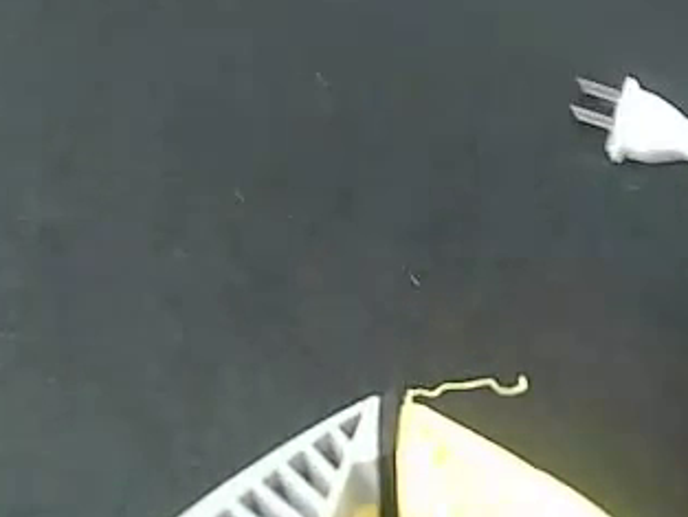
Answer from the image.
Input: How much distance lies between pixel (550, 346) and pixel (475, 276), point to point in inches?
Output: 1.2
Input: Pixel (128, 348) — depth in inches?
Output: 11.3
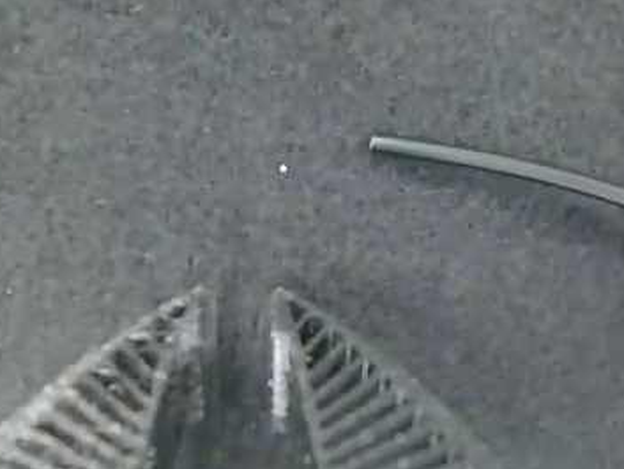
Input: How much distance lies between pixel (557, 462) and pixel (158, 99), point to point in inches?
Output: 3.5
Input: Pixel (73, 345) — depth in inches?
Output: 5.0
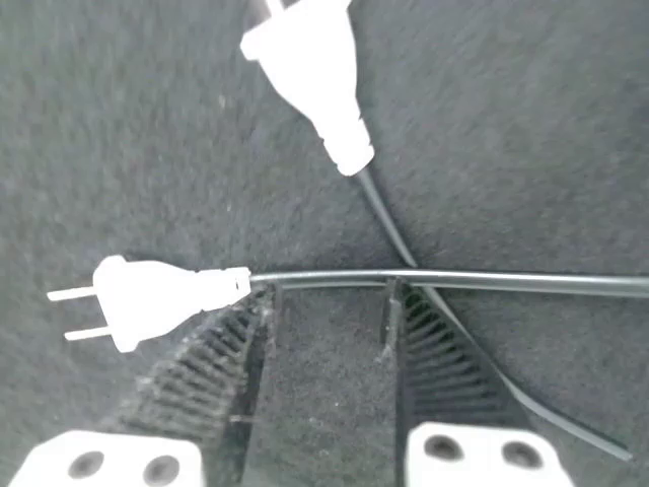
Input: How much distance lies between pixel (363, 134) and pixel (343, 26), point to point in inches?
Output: 1.0
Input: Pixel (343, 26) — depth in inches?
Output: 4.2
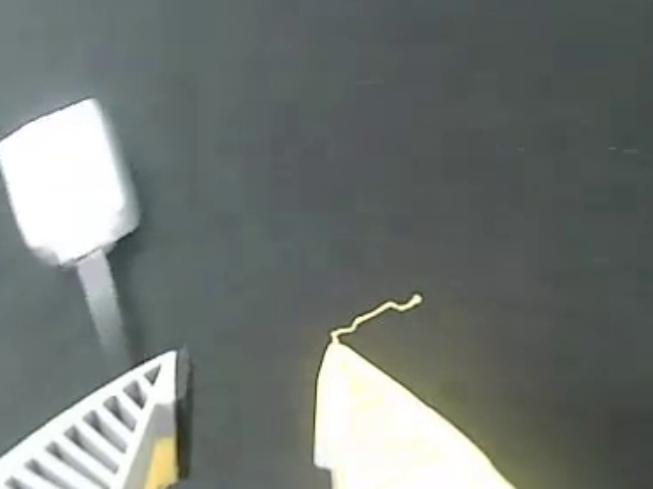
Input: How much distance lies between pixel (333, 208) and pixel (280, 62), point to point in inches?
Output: 2.6
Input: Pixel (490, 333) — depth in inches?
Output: 9.1
